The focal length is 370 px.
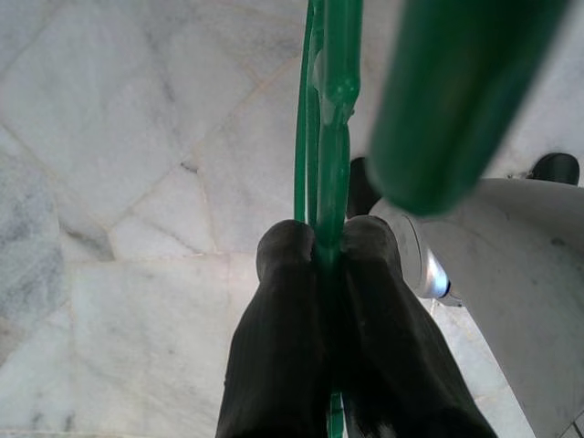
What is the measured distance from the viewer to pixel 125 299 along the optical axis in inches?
27.17

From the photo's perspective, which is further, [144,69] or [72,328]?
[72,328]

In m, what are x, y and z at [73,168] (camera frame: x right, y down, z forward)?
(-0.390, -0.093, 0.641)

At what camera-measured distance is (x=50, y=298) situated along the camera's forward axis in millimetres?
703

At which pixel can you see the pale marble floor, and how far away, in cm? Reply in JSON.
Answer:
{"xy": [110, 164], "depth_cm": 63.3}

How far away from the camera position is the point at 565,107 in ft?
1.83

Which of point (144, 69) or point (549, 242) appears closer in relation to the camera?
point (549, 242)

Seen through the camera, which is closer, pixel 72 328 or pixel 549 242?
pixel 549 242

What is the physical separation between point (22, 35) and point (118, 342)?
0.56 metres

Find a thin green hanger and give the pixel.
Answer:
(330,137)

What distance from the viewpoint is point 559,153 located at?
0.57m

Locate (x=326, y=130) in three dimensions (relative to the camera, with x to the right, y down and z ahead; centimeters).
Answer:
(0.6, -1.8, 7.4)

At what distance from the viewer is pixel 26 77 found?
0.61 m

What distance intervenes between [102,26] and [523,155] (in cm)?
70.2

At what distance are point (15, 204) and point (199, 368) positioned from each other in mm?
457

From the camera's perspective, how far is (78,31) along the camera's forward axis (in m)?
0.59

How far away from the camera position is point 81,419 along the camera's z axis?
0.75 m

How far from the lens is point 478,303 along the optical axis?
0.632 feet

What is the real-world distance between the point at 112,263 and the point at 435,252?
0.60m
